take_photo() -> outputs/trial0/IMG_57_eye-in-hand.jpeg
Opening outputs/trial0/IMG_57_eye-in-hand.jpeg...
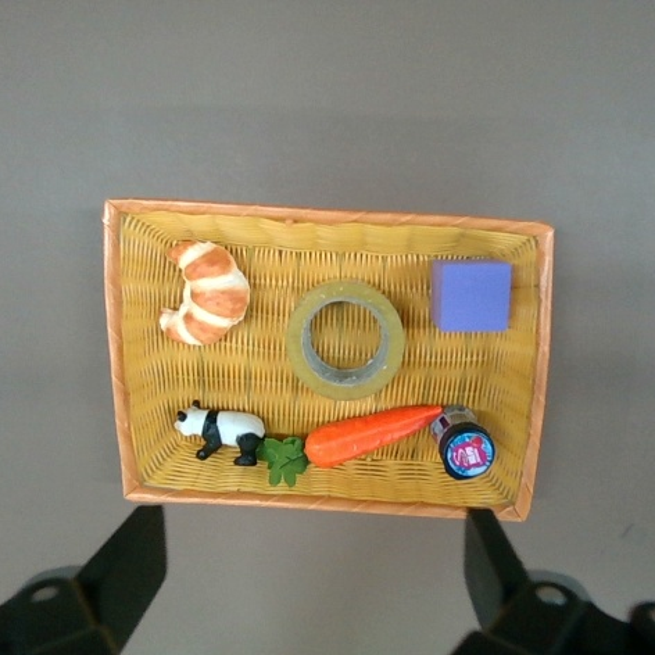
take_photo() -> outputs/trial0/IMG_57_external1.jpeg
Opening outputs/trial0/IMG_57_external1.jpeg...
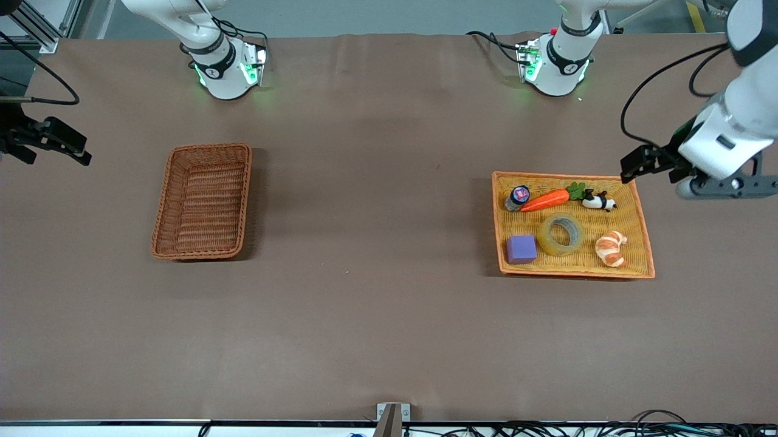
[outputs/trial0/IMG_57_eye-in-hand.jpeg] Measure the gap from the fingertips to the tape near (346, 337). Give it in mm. I'd put it at 392 millimeters.
